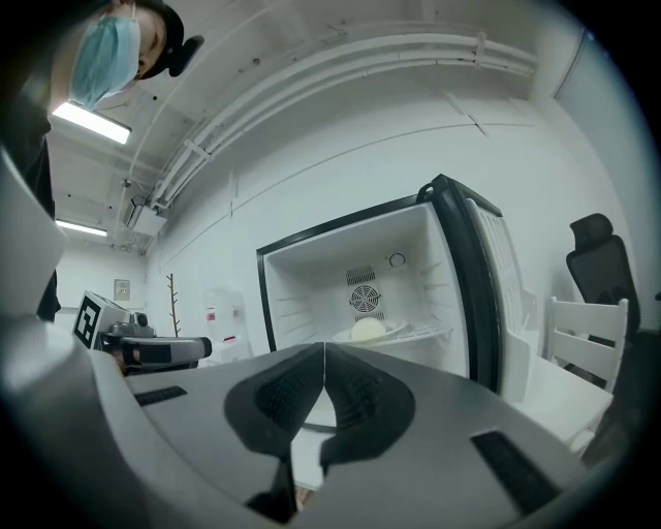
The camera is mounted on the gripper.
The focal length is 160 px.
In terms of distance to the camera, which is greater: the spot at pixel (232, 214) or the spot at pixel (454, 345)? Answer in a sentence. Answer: Depth comparison of the spot at pixel (232, 214) and the spot at pixel (454, 345): the farther is the spot at pixel (232, 214).
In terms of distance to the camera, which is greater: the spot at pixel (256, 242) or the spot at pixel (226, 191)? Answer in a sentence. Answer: Depth comparison of the spot at pixel (256, 242) and the spot at pixel (226, 191): the farther is the spot at pixel (226, 191).
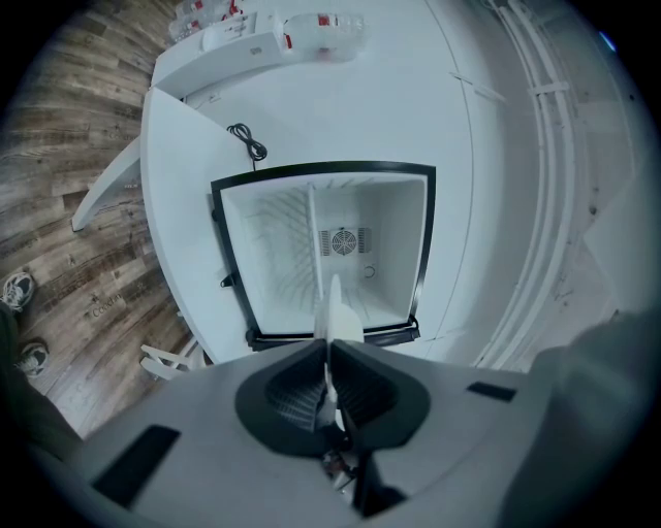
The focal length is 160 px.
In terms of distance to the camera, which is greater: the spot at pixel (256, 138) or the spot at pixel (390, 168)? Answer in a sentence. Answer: Depth comparison of the spot at pixel (256, 138) and the spot at pixel (390, 168): the farther is the spot at pixel (256, 138).
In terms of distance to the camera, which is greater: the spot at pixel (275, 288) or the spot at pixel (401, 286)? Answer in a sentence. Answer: Depth comparison of the spot at pixel (275, 288) and the spot at pixel (401, 286): the farther is the spot at pixel (275, 288).
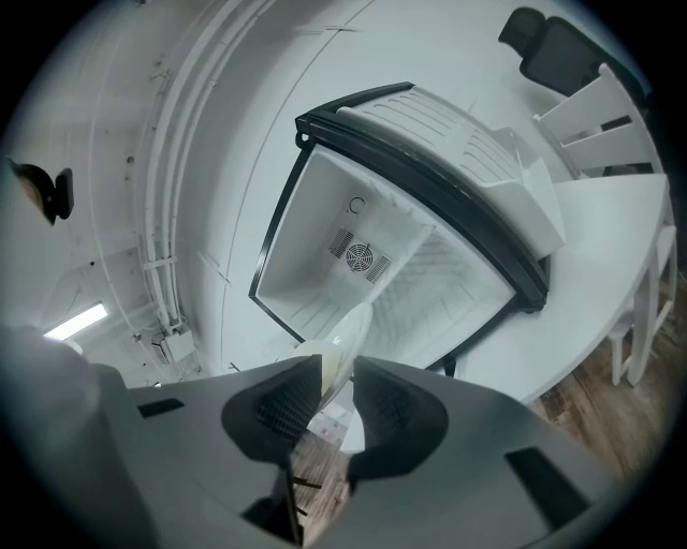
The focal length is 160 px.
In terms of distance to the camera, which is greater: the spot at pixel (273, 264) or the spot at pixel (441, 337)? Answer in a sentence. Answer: Depth comparison of the spot at pixel (273, 264) and the spot at pixel (441, 337): the farther is the spot at pixel (273, 264).
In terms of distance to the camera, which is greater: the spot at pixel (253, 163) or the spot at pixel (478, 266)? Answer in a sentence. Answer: Depth comparison of the spot at pixel (253, 163) and the spot at pixel (478, 266): the farther is the spot at pixel (253, 163).
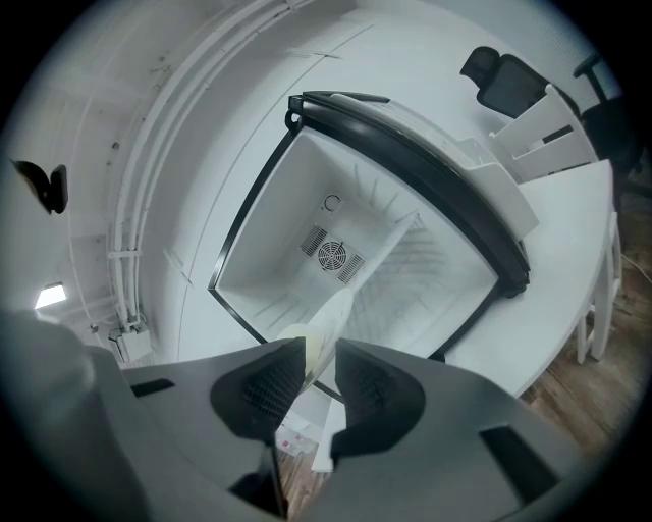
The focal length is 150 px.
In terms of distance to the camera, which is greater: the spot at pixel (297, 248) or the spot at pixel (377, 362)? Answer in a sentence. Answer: Depth comparison of the spot at pixel (297, 248) and the spot at pixel (377, 362): the farther is the spot at pixel (297, 248).
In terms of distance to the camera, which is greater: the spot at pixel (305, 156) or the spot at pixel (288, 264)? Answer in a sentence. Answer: Depth comparison of the spot at pixel (305, 156) and the spot at pixel (288, 264): the farther is the spot at pixel (288, 264).
